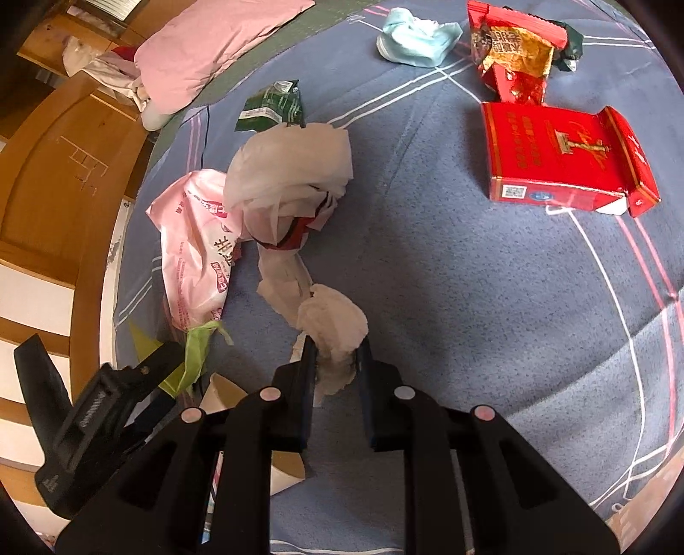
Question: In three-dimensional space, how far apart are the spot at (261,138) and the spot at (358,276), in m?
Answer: ~0.093 metres

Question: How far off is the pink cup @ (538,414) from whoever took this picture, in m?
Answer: no pink cup visible

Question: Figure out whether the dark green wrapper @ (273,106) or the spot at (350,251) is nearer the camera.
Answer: the spot at (350,251)

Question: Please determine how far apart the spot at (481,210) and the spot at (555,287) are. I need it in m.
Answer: ~0.055 metres

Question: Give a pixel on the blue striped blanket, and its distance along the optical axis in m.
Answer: (491,299), 0.107 metres

